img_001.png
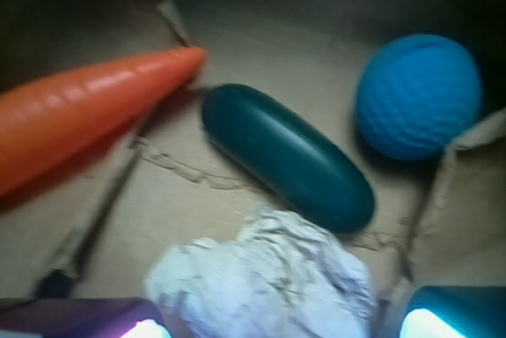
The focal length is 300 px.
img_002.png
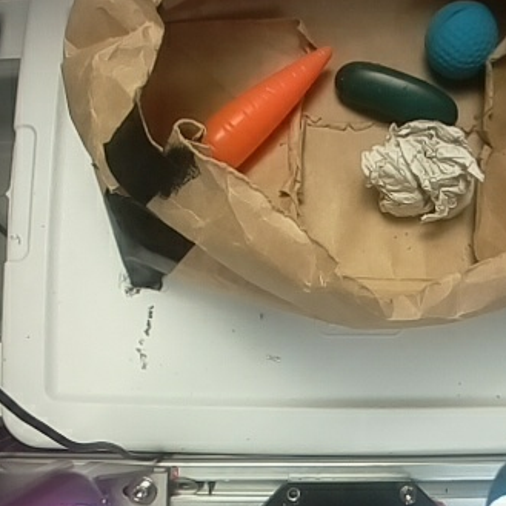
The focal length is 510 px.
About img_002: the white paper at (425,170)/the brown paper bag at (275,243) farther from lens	the white paper
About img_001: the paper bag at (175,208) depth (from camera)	4.3 in
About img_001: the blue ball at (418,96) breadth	1.5 in
